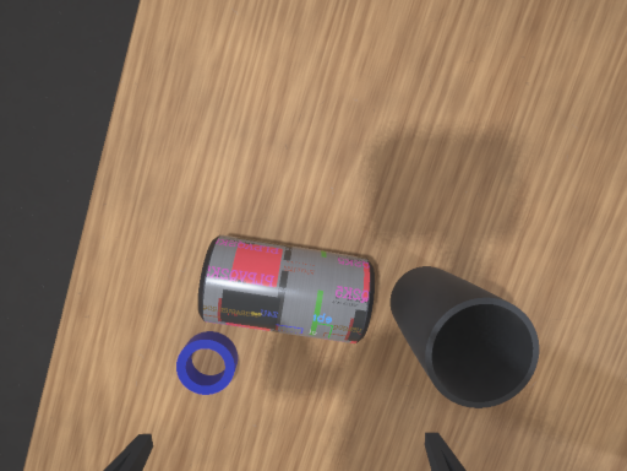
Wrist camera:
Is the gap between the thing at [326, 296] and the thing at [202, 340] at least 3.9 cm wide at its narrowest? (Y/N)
N.

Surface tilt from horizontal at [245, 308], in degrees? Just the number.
18

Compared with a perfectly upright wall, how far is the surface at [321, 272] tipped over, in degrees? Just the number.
49

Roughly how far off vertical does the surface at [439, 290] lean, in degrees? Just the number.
2

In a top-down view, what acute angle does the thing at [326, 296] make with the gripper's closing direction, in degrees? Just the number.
11

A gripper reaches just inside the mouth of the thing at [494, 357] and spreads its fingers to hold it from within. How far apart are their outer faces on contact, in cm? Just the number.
6.1

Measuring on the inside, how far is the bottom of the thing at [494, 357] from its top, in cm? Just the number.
10.9

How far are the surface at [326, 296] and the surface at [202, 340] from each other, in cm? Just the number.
11.8

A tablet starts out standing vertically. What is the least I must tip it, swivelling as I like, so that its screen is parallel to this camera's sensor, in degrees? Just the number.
83

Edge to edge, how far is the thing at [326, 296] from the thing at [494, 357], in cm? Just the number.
2.5

